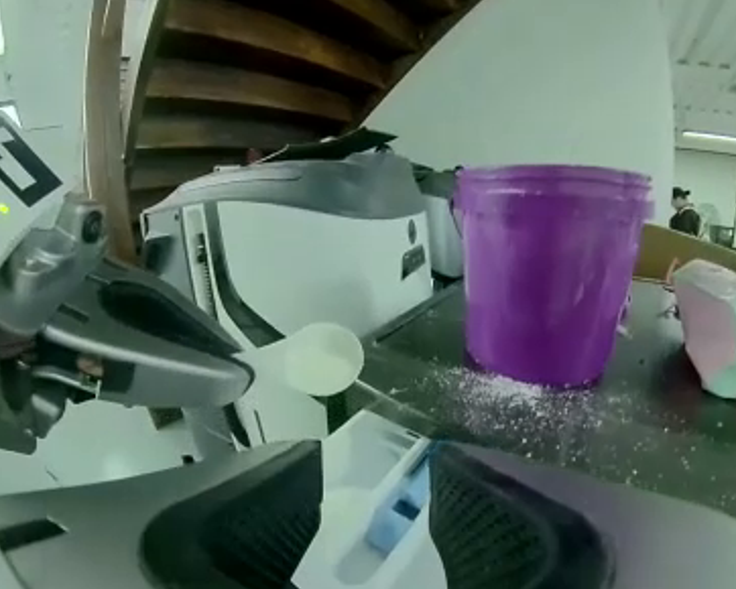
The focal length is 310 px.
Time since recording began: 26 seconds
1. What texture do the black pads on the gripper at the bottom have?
A grid of small bumps
2. How far away from the viewer does the point at x=271, y=407 sit (centimeters)? Tell me briefly.
About 58.8 cm.
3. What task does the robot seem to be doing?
Scooping white powder or grains
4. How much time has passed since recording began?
26 seconds
5. How far does the spot at x=324, y=360 lie from the point of view of this shot (centimeters)? Tell me briefly.
Roughly 18.3 cm from the viewpoint.
6. Need to know the nearer one: the point at x=208, y=155 or the blue insert at x=401, y=506. Tell me briefly.
Looks like the blue insert at x=401, y=506.
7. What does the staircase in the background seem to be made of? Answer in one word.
Wood
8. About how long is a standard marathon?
About 42 kilometres
